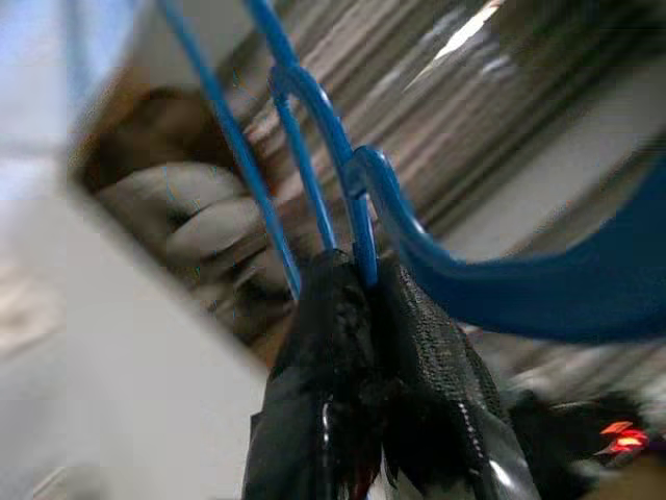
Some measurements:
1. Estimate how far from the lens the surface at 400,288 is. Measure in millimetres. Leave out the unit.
73
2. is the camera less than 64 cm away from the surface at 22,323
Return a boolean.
true
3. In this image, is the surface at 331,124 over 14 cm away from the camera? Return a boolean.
false
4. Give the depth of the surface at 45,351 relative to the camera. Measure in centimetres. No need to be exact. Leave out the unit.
40
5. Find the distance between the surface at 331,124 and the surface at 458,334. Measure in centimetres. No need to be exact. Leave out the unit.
5
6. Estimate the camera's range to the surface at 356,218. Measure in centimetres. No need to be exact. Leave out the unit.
8
